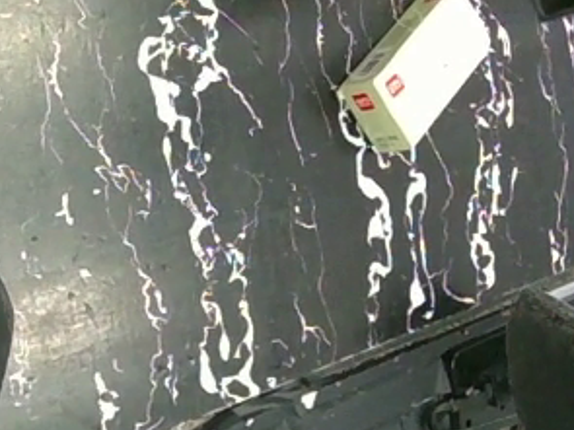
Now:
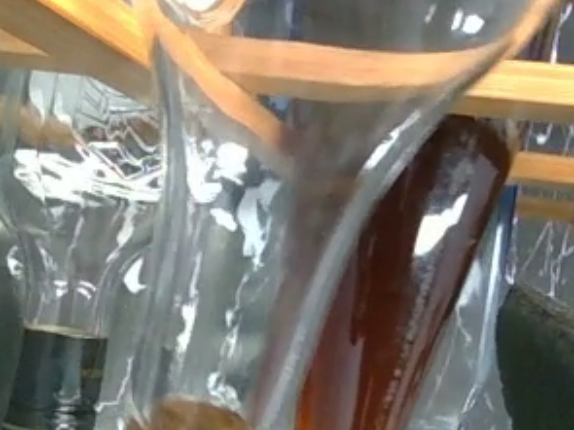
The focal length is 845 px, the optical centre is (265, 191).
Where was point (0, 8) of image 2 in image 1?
out of view
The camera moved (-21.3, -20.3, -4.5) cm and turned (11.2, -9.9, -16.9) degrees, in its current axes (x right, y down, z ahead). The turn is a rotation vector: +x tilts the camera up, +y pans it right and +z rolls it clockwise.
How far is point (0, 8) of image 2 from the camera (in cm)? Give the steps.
Match in image 1: out of view, so can't triangulate
Depth ≈ 13.4 cm
